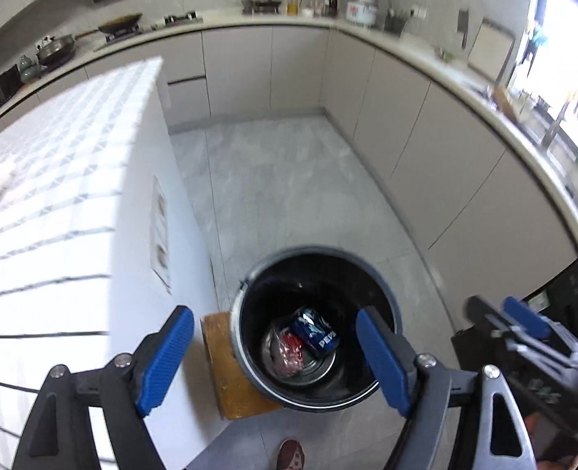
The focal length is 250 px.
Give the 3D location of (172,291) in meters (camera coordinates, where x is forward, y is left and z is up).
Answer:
(0.387, 0.199, -0.096)

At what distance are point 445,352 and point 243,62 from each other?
2023 millimetres

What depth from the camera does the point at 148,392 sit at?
57mm

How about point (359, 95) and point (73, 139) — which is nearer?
point (73, 139)

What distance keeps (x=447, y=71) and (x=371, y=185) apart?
2.772ft

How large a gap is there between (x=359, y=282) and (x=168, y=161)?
19.60 inches

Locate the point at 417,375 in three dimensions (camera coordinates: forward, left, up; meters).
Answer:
(0.067, -0.044, -0.047)

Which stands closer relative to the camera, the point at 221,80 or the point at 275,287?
the point at 275,287

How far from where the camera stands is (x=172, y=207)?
1.701 ft

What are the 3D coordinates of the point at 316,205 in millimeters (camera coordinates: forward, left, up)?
(1343, -147, 160)

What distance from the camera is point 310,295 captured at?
0.508 meters

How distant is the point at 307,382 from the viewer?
1.370 feet

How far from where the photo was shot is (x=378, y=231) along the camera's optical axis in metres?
1.280

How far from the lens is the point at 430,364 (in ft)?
0.222

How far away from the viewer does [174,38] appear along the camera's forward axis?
102.7cm

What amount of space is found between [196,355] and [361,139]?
149.2 centimetres

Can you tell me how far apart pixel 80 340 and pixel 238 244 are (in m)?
1.066

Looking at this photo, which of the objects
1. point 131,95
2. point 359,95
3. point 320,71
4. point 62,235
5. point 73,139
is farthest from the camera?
point 320,71

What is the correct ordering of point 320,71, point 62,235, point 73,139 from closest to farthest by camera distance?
point 62,235 < point 73,139 < point 320,71

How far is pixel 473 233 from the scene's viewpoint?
0.809 metres

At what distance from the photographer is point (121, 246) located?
0.577 feet

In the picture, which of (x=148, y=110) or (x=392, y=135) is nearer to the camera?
(x=148, y=110)

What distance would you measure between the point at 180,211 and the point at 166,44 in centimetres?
126.0
